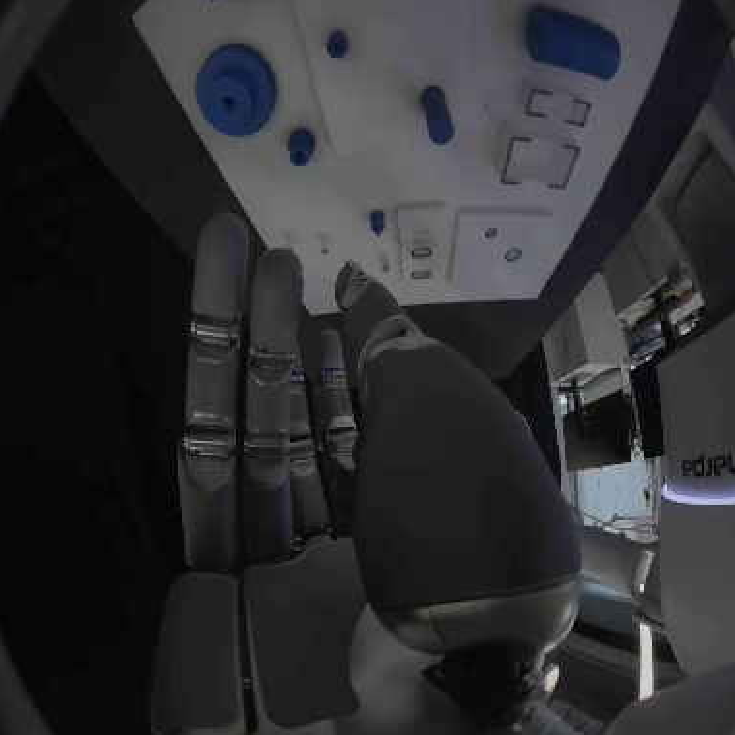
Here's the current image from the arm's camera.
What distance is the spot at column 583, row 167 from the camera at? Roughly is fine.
Approx. 7 in
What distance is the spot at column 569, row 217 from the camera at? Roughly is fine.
Approx. 9 in
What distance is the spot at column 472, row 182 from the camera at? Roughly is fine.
Approx. 9 in
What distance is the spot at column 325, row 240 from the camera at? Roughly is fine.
Approx. 11 in
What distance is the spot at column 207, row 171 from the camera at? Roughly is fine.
Approx. 8 in
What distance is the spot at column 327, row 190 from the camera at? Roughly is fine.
Approx. 9 in
